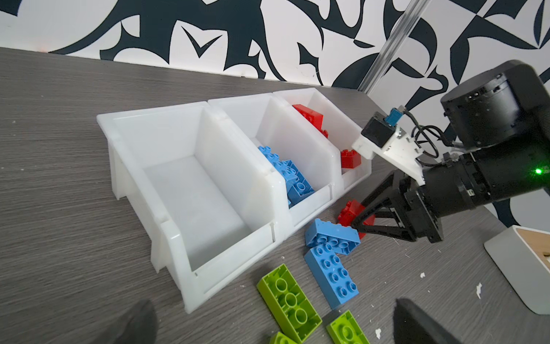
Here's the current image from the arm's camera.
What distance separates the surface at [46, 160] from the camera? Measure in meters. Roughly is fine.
0.27 meters
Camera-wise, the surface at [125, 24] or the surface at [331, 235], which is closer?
the surface at [331, 235]
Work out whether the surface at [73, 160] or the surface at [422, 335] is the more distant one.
the surface at [73, 160]
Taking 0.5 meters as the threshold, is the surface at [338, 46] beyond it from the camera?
yes
